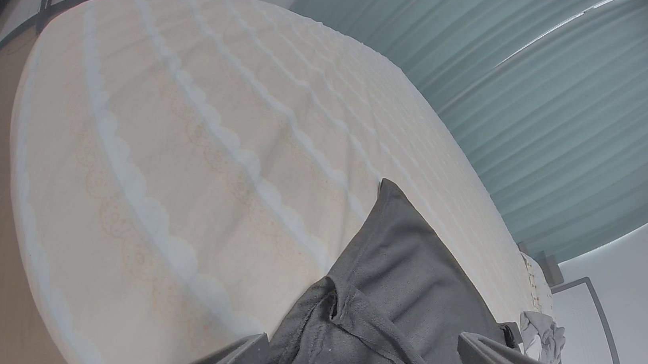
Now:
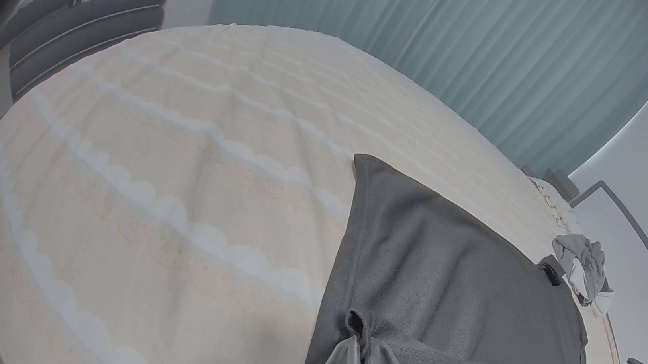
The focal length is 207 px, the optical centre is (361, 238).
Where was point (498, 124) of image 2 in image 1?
[510, 196]
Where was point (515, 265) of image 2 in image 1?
[478, 314]
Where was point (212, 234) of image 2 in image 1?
[272, 191]
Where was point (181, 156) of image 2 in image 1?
[263, 124]
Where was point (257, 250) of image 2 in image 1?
[300, 216]
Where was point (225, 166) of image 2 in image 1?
[293, 148]
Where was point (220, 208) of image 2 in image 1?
[283, 176]
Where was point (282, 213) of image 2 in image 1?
[322, 199]
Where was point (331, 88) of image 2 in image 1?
[381, 117]
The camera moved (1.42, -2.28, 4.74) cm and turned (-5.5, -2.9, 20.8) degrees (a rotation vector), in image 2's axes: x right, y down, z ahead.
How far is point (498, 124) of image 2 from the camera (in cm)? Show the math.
Same point in image 1: (510, 196)
Lens distortion: too large to triangulate
Depth ~ 126.4 cm
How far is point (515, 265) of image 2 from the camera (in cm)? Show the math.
Same point in image 1: (478, 314)
Lens distortion: too large to triangulate
Depth ~ 25.8 cm
